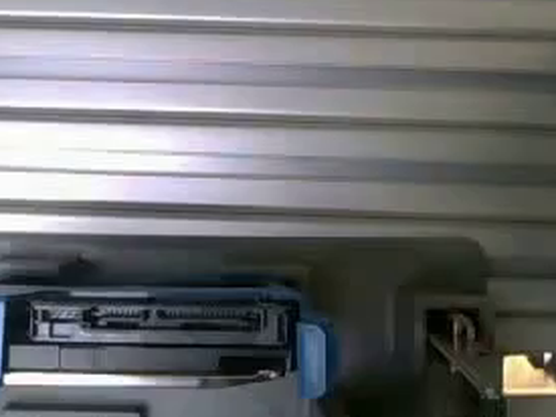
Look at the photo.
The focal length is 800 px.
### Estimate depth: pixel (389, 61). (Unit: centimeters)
~34.9 cm

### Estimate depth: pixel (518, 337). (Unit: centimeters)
~35.2 cm

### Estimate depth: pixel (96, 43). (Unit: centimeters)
~34.1 cm

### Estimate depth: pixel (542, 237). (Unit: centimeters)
~35.3 cm

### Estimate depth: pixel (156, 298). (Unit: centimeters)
~19.3 cm

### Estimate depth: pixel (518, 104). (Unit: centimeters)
~35.2 cm

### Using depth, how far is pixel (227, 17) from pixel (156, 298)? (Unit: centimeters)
~18.5 cm

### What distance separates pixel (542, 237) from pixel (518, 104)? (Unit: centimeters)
~5.9 cm

